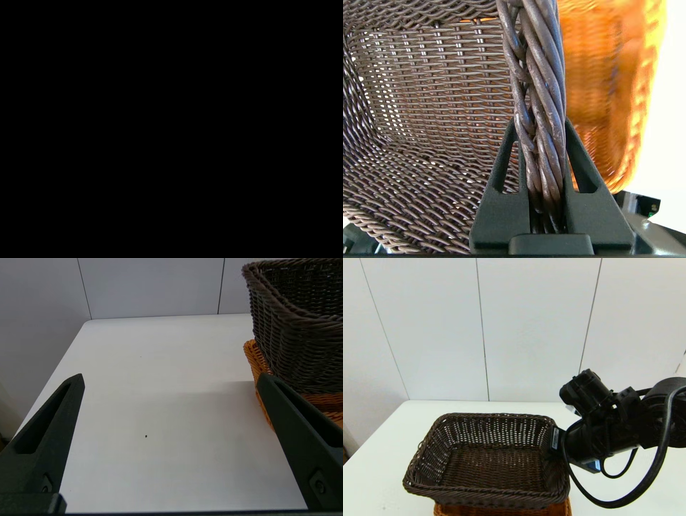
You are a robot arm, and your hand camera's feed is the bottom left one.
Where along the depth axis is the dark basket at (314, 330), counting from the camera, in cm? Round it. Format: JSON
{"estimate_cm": 23}

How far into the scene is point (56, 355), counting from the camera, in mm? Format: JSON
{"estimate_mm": 808}

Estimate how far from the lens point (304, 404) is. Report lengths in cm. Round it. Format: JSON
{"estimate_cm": 10}

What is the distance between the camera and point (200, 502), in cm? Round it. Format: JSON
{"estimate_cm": 28}

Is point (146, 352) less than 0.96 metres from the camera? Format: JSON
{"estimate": true}

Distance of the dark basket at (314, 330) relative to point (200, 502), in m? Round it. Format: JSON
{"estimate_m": 0.23}

